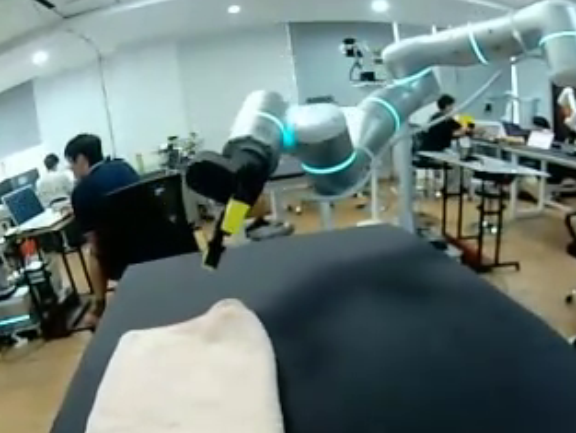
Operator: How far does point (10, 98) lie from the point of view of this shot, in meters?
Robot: Roughly 3.797 meters from the viewpoint.
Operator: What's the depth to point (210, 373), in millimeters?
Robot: About 416 millimeters from the camera.
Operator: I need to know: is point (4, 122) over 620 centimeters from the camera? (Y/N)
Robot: N.
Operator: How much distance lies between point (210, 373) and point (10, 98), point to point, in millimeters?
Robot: The distance is about 5036 millimeters.
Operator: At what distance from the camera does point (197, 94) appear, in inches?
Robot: It's roughly 166.8 inches from the lens.
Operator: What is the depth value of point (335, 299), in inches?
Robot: Approximately 23.8 inches.
